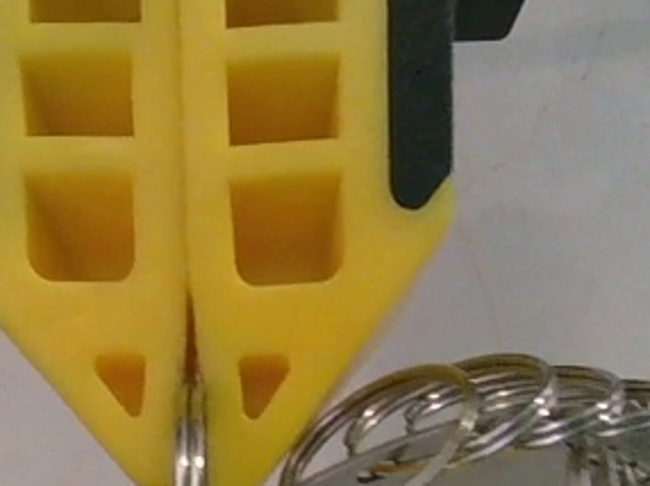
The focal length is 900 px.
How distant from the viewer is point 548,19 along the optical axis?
329mm

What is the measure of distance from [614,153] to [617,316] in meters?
0.057

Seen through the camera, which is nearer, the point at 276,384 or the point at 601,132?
the point at 276,384

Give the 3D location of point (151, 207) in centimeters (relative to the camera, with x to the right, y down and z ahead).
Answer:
(-1.6, -0.3, 8.3)

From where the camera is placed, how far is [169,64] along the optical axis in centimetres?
8.4

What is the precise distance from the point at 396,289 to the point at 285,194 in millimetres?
14

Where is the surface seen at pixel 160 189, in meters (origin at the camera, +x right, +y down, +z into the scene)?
(-0.016, -0.005, 0.083)

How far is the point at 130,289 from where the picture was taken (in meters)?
0.083

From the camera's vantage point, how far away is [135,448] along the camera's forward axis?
0.271 feet

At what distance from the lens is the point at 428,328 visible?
0.906 ft

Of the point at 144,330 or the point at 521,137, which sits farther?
the point at 521,137

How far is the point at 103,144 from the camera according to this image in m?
0.083

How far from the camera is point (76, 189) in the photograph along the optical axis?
84 millimetres

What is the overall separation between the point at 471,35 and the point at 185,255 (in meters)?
0.079

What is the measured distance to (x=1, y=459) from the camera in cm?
27.9

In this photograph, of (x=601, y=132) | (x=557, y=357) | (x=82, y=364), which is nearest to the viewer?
(x=82, y=364)

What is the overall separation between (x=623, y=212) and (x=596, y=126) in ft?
0.110

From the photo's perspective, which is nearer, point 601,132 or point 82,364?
point 82,364

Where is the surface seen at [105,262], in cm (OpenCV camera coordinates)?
(-2.3, 0.2, 9.3)

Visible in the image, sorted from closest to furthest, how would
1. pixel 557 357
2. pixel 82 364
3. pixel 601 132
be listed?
1. pixel 82 364
2. pixel 557 357
3. pixel 601 132

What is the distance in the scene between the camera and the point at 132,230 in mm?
89

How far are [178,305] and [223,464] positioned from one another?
16mm
